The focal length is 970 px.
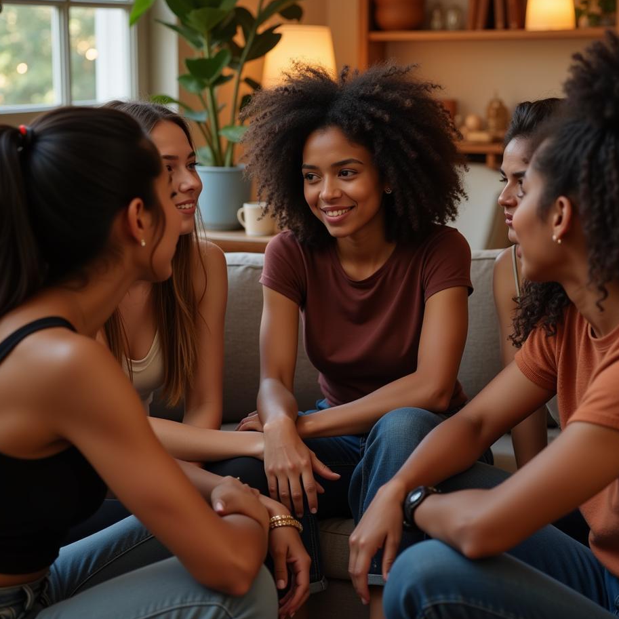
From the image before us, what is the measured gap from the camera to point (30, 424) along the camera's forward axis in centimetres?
115

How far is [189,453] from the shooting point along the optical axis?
5.89ft

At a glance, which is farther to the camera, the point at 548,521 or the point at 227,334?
the point at 227,334

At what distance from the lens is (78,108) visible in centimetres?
127

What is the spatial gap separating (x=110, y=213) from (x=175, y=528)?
1.33 feet

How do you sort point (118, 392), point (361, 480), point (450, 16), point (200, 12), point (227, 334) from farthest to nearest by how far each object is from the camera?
point (450, 16) > point (200, 12) > point (227, 334) > point (361, 480) > point (118, 392)

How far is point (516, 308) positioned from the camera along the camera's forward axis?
1.69 m

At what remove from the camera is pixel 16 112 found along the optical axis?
3.36 metres

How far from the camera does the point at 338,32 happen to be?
5034mm

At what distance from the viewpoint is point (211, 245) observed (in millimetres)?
2054

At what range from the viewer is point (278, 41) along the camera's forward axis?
3.79m

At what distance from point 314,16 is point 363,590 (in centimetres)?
394

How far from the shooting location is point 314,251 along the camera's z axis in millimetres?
2086

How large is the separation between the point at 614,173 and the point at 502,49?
4.11 metres

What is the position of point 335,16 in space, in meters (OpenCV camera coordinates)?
(0.14, -1.52, 5.02)

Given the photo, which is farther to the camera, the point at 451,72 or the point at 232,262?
the point at 451,72

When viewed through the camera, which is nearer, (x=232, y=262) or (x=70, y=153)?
(x=70, y=153)

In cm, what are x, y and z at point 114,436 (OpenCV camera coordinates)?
(-23, 15, 117)

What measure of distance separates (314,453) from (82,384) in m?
0.81

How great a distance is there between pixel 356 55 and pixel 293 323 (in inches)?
129

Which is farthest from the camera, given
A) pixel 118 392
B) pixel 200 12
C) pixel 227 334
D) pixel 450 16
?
pixel 450 16

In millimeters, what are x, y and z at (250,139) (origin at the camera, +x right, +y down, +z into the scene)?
(-133, -382, 2175)

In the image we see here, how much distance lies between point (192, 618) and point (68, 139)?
2.08ft
